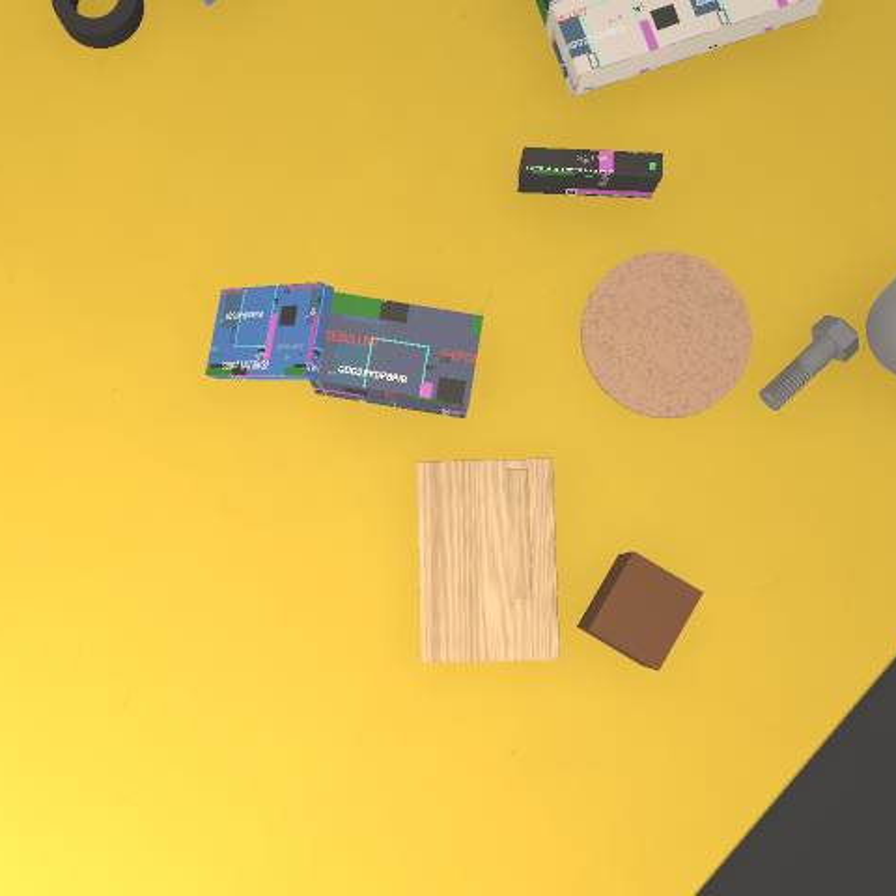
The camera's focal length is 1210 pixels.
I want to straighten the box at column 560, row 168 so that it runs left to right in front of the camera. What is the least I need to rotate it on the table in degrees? 3 degrees
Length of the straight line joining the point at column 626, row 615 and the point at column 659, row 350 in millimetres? 170 mm
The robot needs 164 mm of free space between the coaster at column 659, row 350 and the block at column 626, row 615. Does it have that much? no
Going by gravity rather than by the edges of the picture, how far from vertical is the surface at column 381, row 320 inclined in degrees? 90 degrees
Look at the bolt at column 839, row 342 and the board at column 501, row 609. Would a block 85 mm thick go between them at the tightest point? yes
